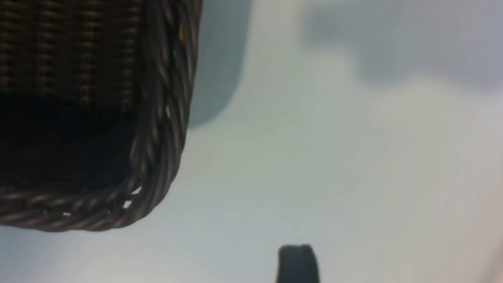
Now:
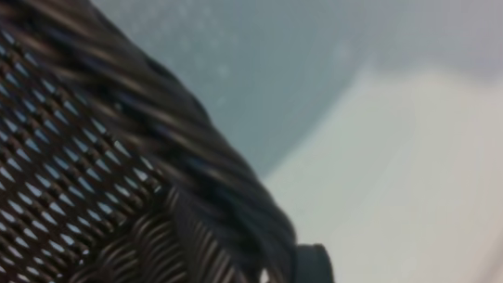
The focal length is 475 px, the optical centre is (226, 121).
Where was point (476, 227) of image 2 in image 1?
[475, 236]
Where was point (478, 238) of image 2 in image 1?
[477, 247]
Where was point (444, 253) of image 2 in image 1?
[443, 262]
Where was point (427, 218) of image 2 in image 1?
[427, 227]
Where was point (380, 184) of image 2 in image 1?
[379, 192]
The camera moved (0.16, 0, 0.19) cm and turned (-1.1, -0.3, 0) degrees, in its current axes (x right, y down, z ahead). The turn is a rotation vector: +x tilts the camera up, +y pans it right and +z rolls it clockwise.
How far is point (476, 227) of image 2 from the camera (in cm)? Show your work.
In image 1: (475, 236)
Lens distortion: small
Without the rotation = (475, 236) rotated by (1.1, 0.3, 0) degrees = (477, 227)
Disparity in x = 477 − 476 = 1 px, too small to triangulate
Estimated depth ≈ 27.5 cm
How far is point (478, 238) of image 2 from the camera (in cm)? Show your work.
In image 1: (477, 247)
Lens distortion: small
Without the rotation = (477, 247) rotated by (1.1, 0.3, 0) degrees = (479, 238)
Disparity in x = 479 − 478 = 1 px, too small to triangulate
Estimated depth ≈ 27.4 cm
